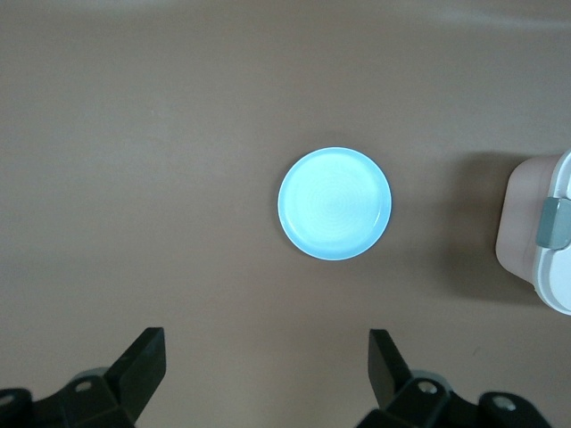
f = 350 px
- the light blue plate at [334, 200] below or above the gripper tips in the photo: Above.
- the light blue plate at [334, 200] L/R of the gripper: Right.
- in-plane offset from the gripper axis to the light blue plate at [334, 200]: 0.086 meters to the right, 0.055 meters up.
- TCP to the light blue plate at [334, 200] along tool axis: 0.423 meters.
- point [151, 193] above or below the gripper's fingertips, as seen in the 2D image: Above.
